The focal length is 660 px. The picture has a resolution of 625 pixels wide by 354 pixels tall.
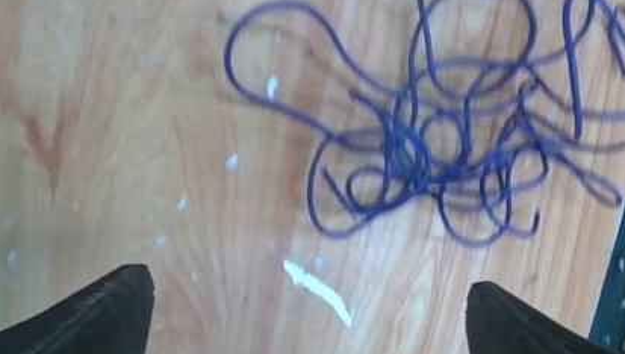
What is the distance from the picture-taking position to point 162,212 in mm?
208

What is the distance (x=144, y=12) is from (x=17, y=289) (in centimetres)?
9.5

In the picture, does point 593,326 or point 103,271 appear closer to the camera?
point 103,271

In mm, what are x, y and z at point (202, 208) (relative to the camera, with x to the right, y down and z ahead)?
(-35, 10, 210)

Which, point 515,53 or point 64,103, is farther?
point 515,53

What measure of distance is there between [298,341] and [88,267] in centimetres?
7.6

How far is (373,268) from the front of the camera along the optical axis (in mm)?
227

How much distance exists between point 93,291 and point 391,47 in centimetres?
12.7

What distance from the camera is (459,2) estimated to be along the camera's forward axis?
8.37 inches

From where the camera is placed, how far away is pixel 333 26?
206 mm

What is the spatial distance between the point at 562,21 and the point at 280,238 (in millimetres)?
119

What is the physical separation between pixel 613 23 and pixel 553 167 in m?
0.052

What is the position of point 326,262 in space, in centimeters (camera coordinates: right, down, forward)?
(0.5, 2.9, 22.3)

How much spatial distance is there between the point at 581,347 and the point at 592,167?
0.492 feet

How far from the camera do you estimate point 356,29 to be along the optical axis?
0.681 ft

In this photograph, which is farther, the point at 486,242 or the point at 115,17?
the point at 486,242

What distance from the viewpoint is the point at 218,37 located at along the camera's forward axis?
0.656ft

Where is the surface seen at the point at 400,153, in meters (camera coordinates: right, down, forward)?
(0.029, -0.008, 0.219)

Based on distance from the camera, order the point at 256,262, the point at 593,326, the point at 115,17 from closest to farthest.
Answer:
the point at 115,17
the point at 256,262
the point at 593,326

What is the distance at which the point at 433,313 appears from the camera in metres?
0.236

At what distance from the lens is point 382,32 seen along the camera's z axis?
210 mm

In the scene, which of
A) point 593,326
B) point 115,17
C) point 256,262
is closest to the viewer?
point 115,17

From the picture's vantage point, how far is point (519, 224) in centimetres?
23.5
